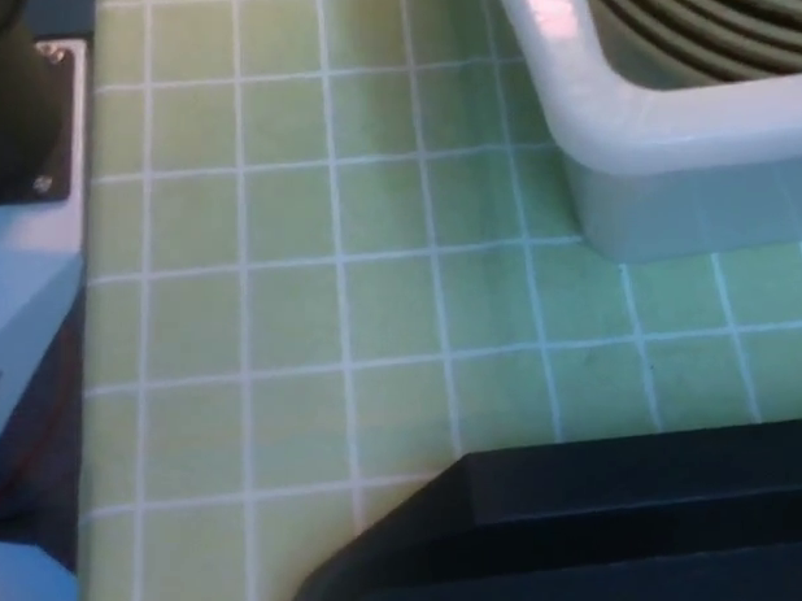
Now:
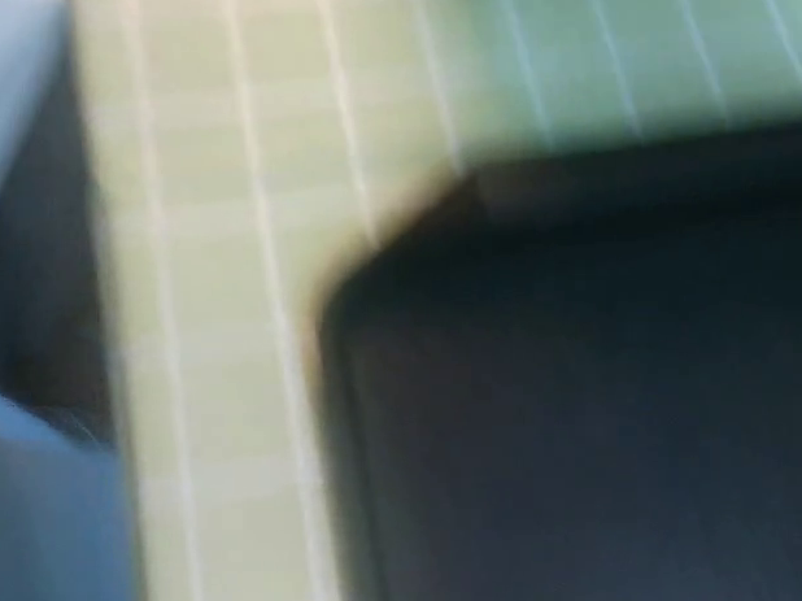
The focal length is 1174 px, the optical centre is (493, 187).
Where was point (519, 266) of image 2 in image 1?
[515, 579]
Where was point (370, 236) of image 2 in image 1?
[356, 521]
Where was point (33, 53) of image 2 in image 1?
[50, 304]
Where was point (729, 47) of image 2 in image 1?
[766, 333]
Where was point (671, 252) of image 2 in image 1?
[684, 572]
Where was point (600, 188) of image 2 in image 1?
[604, 503]
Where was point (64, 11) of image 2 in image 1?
[83, 263]
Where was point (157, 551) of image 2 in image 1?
out of view
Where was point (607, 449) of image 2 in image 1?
out of view
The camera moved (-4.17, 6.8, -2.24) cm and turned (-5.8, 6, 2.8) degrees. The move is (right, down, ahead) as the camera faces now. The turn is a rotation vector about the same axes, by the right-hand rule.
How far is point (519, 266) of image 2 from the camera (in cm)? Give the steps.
Same point in image 1: (515, 579)
Lens distortion: small
Without the rotation = (515, 579) rotated by (5.8, -6, -2.8) degrees = (409, 453)
Parallax in y = 453 − 266 = 187 px
Pixels from centre = 453 − 187 = 266 px
Depth = (focal length × move down − pixels from centre × move ahead) / parallax = (1174 × 6.8 − 266 × (-2.24)) / 187 = (7983.2 − (-595.84)) / 187 = 8579.04 / 187 = 45.9 cm
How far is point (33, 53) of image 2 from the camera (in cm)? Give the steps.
Same point in image 1: (50, 304)
Lens distortion: small
Without the rotation = (50, 304) rotated by (5.8, -6, -2.8) degrees = (-90, 213)
Parallax in y = 213 − 53 = 160 px
Pixels from centre = 213 − 187 = 26 px
Depth = (focal length × move down − pixels from centre × move ahead) / parallax = (1174 × 6.8 − 26 × (-2.24)) / 160 = (7983.2 − (-58.24)) / 160 = 8041.44 / 160 = 50.3 cm
